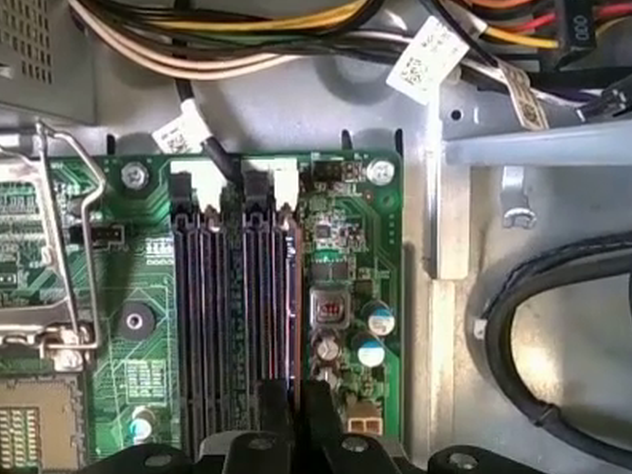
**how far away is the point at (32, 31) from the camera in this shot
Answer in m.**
0.135 m.

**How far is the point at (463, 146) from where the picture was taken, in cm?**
17.5 cm, roughly.

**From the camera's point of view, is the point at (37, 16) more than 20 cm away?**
No.

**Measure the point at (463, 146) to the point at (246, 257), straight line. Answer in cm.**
6.7 cm

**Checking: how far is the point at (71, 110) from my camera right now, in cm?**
The camera is 16.2 cm from the point at (71, 110).

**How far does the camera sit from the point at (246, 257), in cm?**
The camera is 18.2 cm from the point at (246, 257).

